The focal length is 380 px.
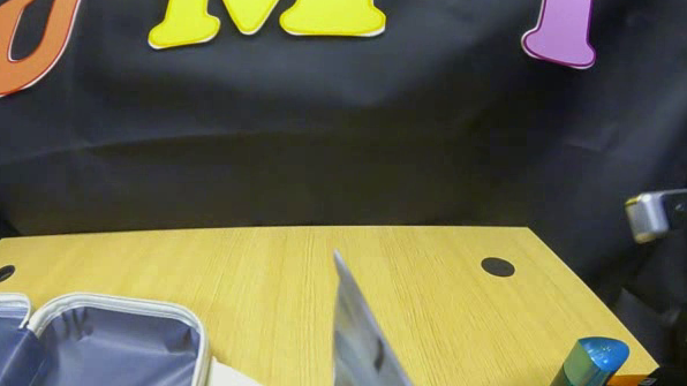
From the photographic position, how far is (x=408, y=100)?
1.666ft

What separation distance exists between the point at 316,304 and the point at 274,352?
0.302 ft

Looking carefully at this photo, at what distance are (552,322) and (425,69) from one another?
427mm

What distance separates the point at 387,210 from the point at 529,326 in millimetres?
298

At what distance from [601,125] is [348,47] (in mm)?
447

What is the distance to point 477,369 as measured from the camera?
1.020 ft

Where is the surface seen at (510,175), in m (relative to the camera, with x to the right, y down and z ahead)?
(0.272, -0.042, 0.562)

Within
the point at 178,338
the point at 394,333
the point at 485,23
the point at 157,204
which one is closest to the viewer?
the point at 178,338

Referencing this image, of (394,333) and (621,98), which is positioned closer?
(394,333)

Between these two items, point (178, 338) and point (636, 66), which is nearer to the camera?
point (178, 338)

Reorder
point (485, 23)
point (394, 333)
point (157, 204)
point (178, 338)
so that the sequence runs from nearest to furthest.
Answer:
1. point (178, 338)
2. point (394, 333)
3. point (485, 23)
4. point (157, 204)

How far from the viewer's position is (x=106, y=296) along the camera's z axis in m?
0.297

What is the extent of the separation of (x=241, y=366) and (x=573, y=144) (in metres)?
0.623

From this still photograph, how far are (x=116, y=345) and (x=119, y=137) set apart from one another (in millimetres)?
349

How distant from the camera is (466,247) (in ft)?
1.814

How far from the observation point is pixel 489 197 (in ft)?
1.897

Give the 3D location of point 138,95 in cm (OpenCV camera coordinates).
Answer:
(-30.5, -18.2, 46.9)

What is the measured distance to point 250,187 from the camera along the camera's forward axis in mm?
544

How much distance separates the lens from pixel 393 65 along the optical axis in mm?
486

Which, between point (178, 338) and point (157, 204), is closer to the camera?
point (178, 338)

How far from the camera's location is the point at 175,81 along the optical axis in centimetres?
47.0

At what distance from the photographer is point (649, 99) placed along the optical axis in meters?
0.499

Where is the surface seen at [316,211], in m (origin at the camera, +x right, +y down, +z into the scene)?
(-0.043, 0.032, 0.573)
